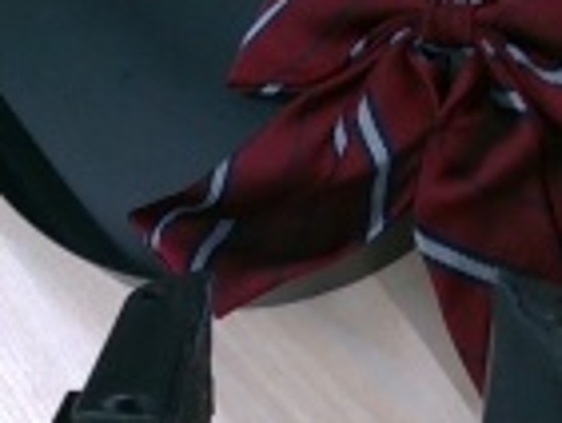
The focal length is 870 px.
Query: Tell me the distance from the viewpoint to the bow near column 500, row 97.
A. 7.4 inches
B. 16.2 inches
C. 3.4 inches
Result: A
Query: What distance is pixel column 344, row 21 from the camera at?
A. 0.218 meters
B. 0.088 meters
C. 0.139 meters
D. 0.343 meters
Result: A
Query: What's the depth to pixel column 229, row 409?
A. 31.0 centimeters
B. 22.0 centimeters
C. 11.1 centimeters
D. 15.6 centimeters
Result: B
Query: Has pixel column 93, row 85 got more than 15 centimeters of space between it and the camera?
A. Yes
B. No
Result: A
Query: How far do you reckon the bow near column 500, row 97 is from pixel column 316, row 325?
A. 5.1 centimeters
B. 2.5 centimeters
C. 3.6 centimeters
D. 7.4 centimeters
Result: D
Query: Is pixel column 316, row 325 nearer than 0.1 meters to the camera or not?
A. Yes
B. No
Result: B
